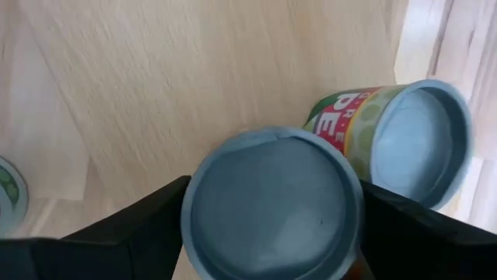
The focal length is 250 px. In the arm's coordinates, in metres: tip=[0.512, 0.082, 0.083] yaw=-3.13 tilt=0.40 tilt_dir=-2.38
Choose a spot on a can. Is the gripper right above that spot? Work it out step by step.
Can: at (272, 206)
Going straight down, the gripper lands at: (271, 184)
Gap right in the image ~ -0.007 m
Gap up in the image ~ -0.003 m
Image right, in the arm's axes = (cos(yaw), sin(yaw)) = (cos(-3.13), sin(-3.13)) = (-1.000, -0.012)
Image up, in the arm's axes = (-sin(yaw), cos(yaw)) = (0.012, -1.000)
Move = gap right * image right + gap up * image up = -0.007 * (-1.000, -0.012) + (-0.003) * (0.012, -1.000) = (0.007, 0.003) m
Target = tip + move = (0.512, 0.082) + (0.007, 0.003) = (0.519, 0.085) m
Length of the move = sqrt(0.007**2 + 0.003**2) = 0.008 m
Lined up (within 0.02 m)? 0.008 < 0.02, so yes
